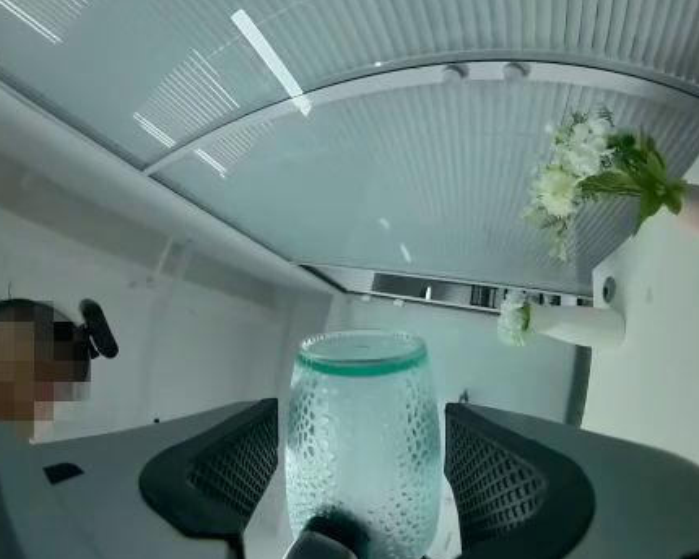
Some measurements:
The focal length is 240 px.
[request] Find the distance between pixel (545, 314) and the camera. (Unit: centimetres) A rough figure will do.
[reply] 45
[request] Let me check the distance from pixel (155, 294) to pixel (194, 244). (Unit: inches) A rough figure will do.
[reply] 22
